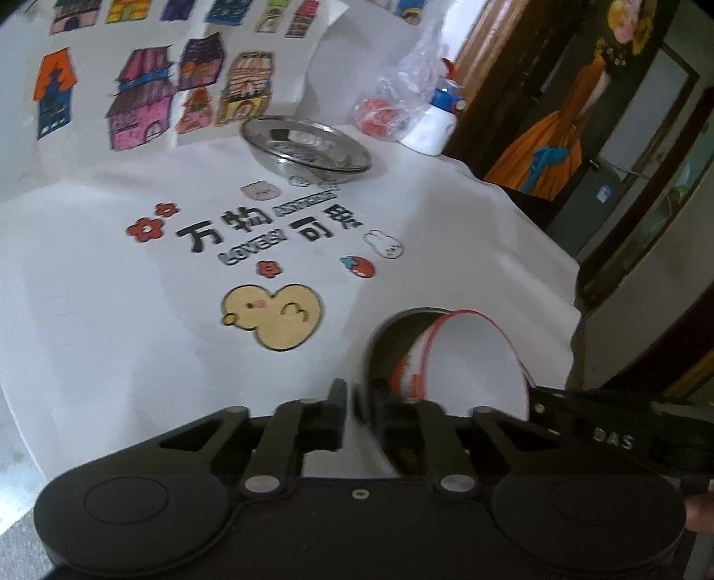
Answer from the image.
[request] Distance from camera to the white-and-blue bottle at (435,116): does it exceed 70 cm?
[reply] no
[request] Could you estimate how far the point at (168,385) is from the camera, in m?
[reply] I'd estimate 0.153 m.
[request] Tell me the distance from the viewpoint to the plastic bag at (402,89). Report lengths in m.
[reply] 0.472 m, roughly.
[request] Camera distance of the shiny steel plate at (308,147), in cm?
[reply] Somewhere near 39.0 cm.
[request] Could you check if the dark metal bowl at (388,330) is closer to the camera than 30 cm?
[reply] yes
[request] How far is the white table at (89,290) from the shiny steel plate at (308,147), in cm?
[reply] Looks like 31.7 cm.
